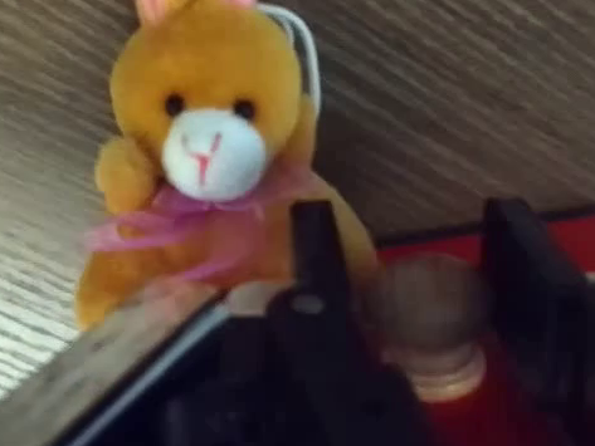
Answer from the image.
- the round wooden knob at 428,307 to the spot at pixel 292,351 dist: 5.4 cm
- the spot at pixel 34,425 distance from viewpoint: 10.1 cm
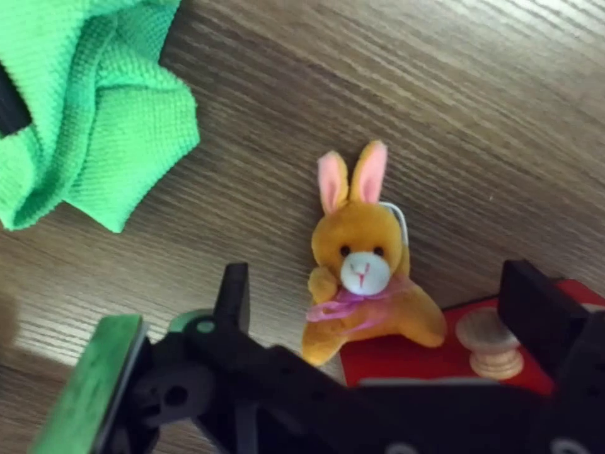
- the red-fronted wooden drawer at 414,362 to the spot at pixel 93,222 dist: 15.3 cm
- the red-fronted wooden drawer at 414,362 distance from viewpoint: 19.3 cm
